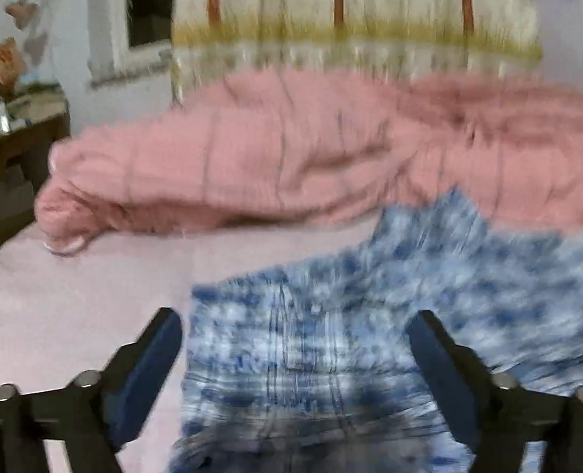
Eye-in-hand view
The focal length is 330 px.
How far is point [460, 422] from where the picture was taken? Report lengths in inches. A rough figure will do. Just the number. 3
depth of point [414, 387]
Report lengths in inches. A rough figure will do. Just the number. 10
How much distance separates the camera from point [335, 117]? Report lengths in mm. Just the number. 533
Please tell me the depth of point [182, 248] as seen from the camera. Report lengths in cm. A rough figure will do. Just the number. 48
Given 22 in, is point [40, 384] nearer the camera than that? yes
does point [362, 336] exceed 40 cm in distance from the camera no
